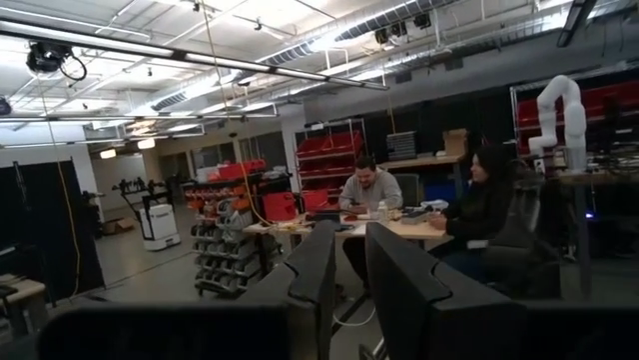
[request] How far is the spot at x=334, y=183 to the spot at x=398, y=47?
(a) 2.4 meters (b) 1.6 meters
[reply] (a) 2.4 meters
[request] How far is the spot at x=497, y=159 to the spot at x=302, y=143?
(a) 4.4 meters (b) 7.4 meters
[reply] (a) 4.4 meters
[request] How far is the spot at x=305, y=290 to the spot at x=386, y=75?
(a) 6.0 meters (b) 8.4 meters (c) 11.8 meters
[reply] (a) 6.0 meters
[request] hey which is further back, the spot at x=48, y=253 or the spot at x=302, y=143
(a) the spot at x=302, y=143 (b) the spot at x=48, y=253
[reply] (a) the spot at x=302, y=143
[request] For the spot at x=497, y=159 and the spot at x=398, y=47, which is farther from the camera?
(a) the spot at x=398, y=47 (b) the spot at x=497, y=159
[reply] (a) the spot at x=398, y=47
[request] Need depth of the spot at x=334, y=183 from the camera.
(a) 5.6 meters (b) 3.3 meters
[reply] (a) 5.6 meters
